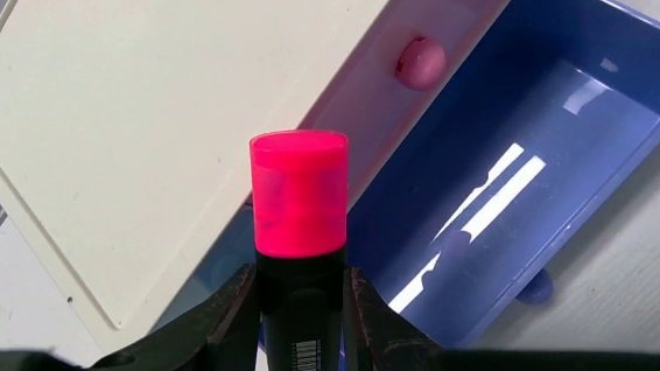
Input: Is the target, the pink knob at column 422, row 63, left or right of where the fingers are?
Output: Right.
Input: Approach-axis distance from fingertips to the pink knob at column 422, row 63, please. I need it in cm.
Output: Approximately 6.8 cm.
